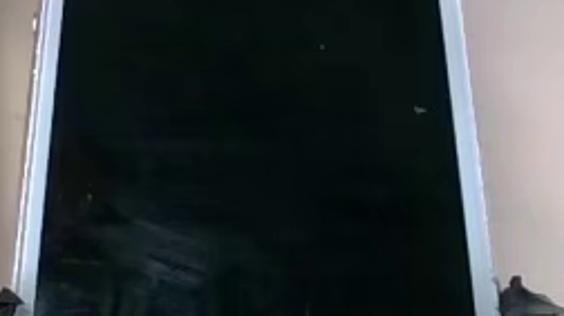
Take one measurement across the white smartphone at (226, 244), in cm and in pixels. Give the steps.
Physical span ≈ 5.5 cm
Opposite edges: (19, 244), (489, 244)
Apparent span = 489 − 19 = 470 px
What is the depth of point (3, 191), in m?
0.124
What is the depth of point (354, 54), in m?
0.115
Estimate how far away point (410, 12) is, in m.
0.117
